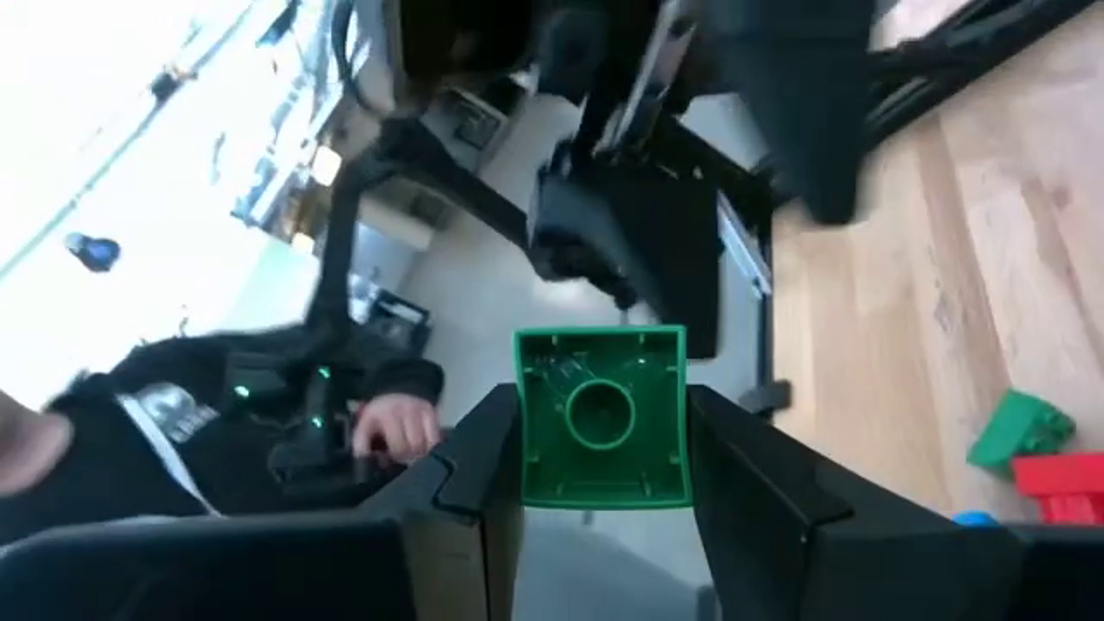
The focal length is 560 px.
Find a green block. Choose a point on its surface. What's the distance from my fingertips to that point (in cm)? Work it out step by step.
Where the fingertips would meet: pixel (608, 409), depth ≈ 10.9 cm
Green block: pixel (601, 420), depth ≈ 10.2 cm
Ahead = object depth − fingertip depth = 10.2 − 10.9 = -0.7 cm
Right of the fingertips ≈ -0.2 cm
Down from the fingertips ≈ 0.1 cm
Total distance = √(ahead² + right² + down²) = √((-0.7)² + (-0.2)² + 0.1²) = 0.7 cm
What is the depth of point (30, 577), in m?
0.035
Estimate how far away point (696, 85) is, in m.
0.175
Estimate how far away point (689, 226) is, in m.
0.171
